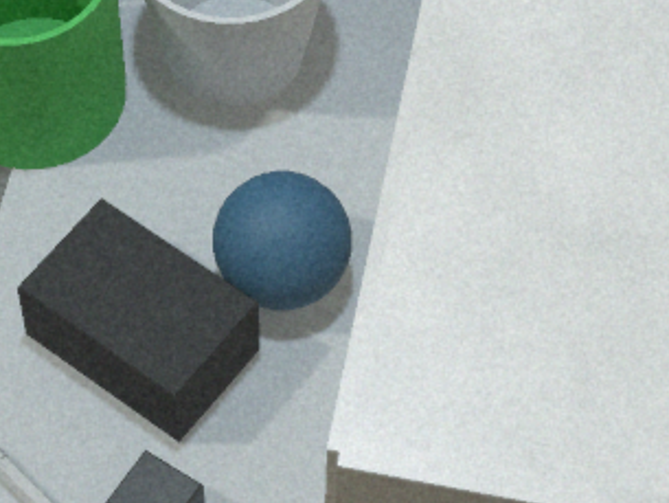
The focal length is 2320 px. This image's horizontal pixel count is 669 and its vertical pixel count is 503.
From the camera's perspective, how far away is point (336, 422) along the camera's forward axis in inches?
23.32

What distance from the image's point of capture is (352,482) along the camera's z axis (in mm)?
592

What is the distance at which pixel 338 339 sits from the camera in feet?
3.124

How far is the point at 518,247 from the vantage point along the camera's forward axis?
62.0 cm

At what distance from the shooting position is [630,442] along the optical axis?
0.591 meters

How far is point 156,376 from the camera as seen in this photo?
35.29 inches
